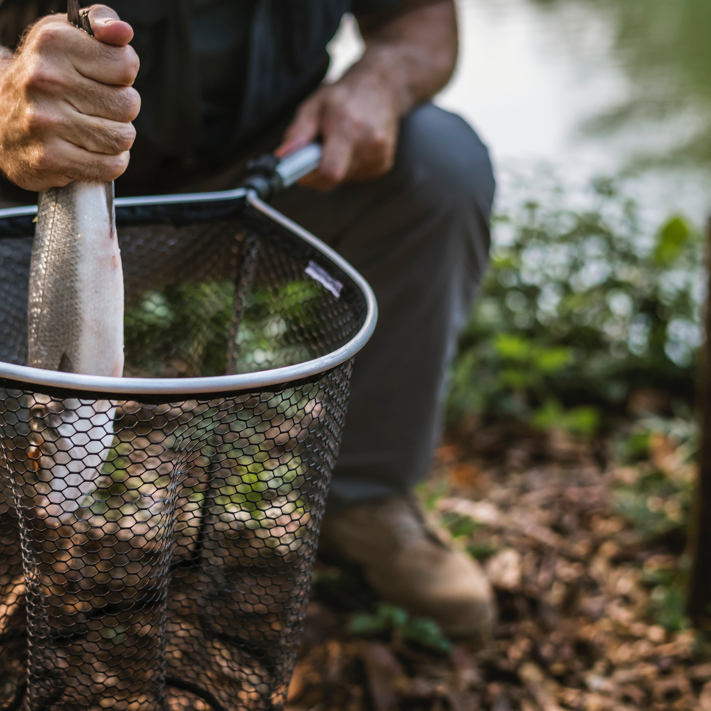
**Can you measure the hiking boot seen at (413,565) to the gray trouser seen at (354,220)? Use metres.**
0.330 m

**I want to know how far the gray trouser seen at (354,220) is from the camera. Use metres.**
0.978 m

